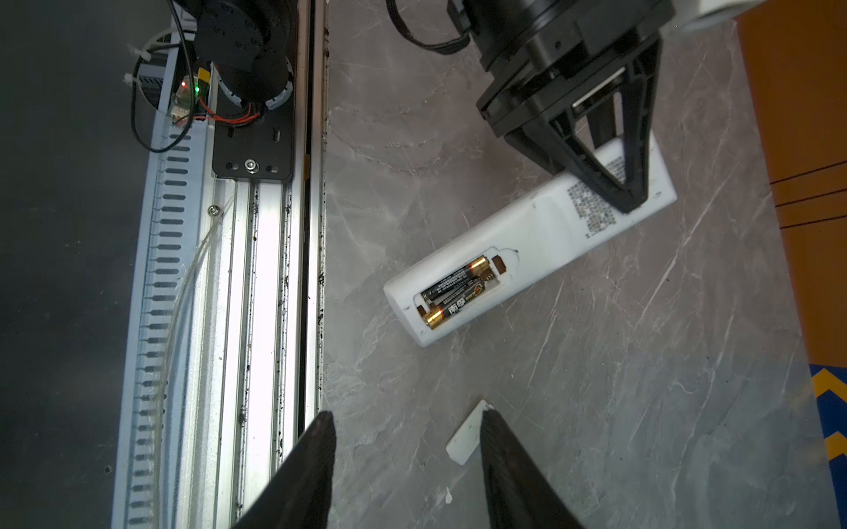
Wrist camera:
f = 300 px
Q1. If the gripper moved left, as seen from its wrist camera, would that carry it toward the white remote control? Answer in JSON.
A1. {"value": "no"}

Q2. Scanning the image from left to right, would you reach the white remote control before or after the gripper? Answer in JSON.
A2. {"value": "after"}

